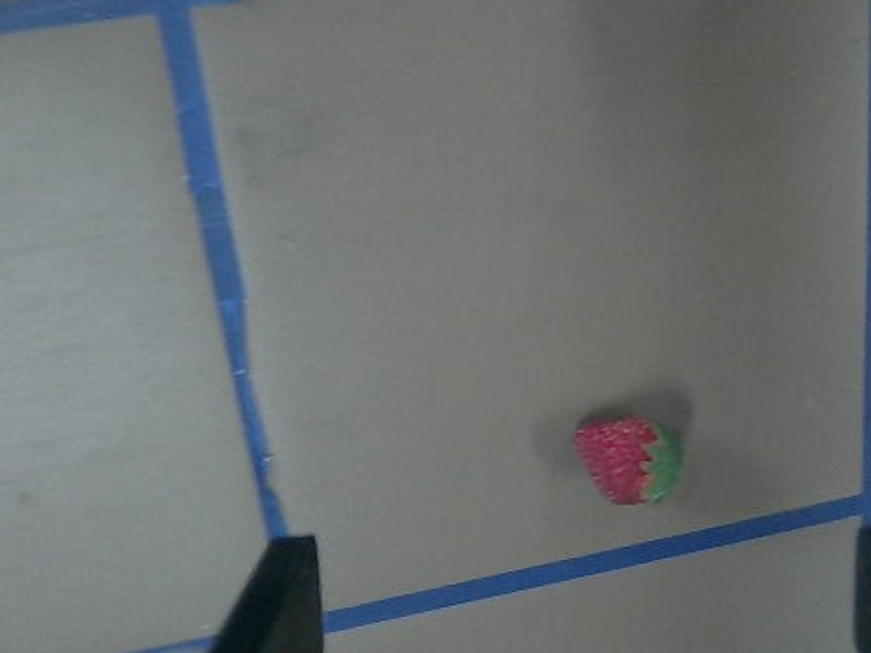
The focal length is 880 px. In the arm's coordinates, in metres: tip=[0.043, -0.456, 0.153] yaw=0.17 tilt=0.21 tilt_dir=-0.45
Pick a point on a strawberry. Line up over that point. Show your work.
Strawberry: pixel (632, 454)
Where the gripper would land: (476, 299)
Gap right in the image ≈ 0.052 m
Gap up in the image ≈ -0.057 m
Image right, in the arm's axes = (cos(yaw), sin(yaw)) = (cos(0.17), sin(0.17)) = (0.986, 0.169)
Image up, in the arm's axes = (-sin(yaw), cos(yaw)) = (-0.169, 0.986)
Move = gap right × image right + gap up × image up = 0.052 × (0.986, 0.169) + (-0.057) × (-0.169, 0.986) = (0.061, -0.047) m
New position = tip + move = (0.043, -0.456) + (0.061, -0.047) = (0.104, -0.503) m
Distance to move = √(0.061² + (-0.047)²) = 0.077 m
Lined up to begin with (within 0.02 m)? 0.077 ≥ 0.02, so no
